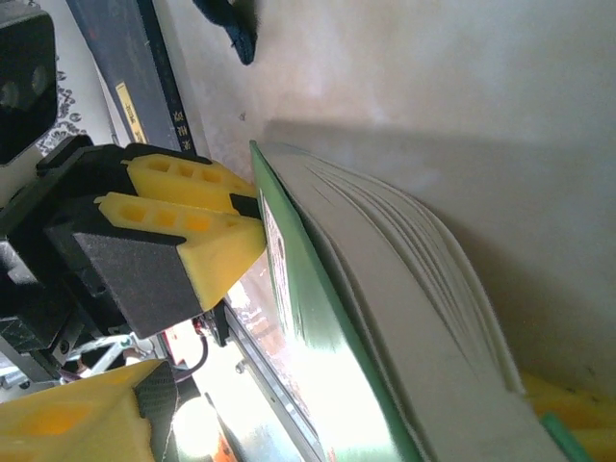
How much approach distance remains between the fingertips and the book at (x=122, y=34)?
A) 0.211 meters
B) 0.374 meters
A)

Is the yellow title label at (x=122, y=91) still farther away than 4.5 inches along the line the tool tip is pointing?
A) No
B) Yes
B)

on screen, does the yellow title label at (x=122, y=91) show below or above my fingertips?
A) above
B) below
A)

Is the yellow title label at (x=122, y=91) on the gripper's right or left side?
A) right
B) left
B)

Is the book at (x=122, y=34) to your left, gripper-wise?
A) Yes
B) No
A)

